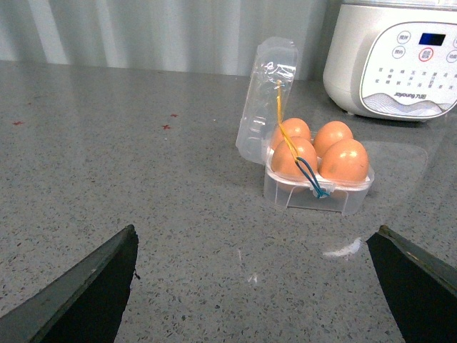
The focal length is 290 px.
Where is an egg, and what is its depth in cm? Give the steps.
Pixel: (345, 162)
Edge pixels: (326, 152), (367, 171)
Apparent span = √((367 - 326)² + (171 - 152)²) = 45 px
True span ≈ 3.9 cm
Depth = focal length · true span / apparent span = 290 · 3.9 / 45 = 25.1 cm
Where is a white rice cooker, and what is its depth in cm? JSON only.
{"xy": [390, 66], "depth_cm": 41.1}
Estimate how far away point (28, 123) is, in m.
0.409
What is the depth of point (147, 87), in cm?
59.6
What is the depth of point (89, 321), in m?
0.071
